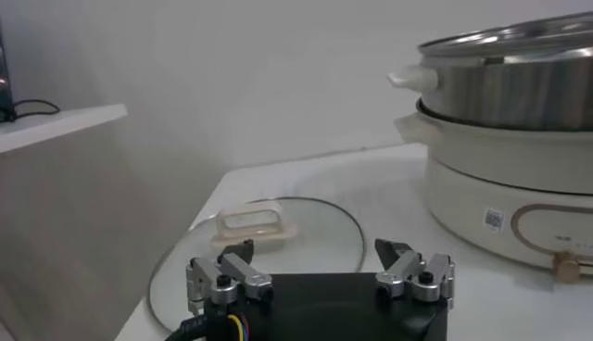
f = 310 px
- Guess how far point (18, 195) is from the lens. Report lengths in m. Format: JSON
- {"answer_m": 0.761}
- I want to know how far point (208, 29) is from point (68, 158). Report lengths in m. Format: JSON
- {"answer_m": 0.464}
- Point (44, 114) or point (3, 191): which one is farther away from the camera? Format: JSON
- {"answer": "point (3, 191)"}
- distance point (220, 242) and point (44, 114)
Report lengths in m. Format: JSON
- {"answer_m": 0.437}
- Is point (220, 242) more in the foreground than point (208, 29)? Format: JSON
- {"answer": true}
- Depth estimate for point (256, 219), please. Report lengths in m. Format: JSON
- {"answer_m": 0.422}
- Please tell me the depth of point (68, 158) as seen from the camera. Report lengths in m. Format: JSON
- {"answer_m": 0.722}
